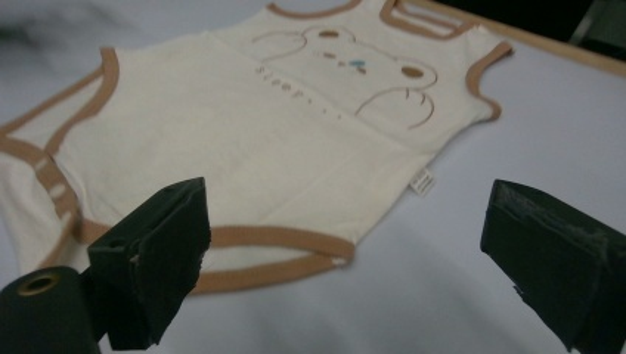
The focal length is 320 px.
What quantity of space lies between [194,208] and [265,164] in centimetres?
13.2

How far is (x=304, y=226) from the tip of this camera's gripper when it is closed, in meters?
0.07

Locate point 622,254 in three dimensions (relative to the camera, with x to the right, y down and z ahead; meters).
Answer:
(0.056, 0.014, 0.057)

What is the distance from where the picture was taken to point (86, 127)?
0.769 ft

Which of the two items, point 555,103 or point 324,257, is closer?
point 324,257

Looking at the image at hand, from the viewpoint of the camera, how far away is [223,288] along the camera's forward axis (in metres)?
0.16

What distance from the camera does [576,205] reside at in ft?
0.65

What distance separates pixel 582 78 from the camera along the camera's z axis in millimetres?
310

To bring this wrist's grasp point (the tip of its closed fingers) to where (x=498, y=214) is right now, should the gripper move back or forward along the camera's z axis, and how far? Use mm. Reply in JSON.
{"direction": "back", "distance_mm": 29}

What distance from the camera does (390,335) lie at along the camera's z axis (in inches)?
5.71

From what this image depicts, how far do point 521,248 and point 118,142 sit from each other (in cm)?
24.3

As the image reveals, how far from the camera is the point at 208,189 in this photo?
198 mm

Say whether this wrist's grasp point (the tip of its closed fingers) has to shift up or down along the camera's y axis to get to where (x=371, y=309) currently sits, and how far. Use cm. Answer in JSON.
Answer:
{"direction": "down", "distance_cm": 5.5}

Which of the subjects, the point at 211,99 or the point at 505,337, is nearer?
the point at 505,337

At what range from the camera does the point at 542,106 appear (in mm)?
274

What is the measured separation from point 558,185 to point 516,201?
0.17 meters

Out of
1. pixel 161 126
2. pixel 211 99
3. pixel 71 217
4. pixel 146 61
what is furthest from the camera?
pixel 146 61

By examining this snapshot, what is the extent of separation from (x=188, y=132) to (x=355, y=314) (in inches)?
6.71

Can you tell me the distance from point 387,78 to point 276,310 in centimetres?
22.8

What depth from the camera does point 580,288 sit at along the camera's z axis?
6.3cm

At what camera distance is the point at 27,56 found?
0.31m

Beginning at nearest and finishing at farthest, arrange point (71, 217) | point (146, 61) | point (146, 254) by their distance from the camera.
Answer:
point (146, 254) < point (71, 217) < point (146, 61)

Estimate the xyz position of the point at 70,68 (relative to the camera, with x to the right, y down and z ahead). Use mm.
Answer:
(-224, -101, 295)

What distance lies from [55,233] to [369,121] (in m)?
0.21

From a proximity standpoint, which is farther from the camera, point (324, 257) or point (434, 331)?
point (324, 257)

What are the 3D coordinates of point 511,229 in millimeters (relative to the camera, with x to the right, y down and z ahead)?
(50, 13, 79)

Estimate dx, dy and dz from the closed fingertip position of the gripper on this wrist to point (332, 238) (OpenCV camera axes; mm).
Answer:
(3, 25, 63)
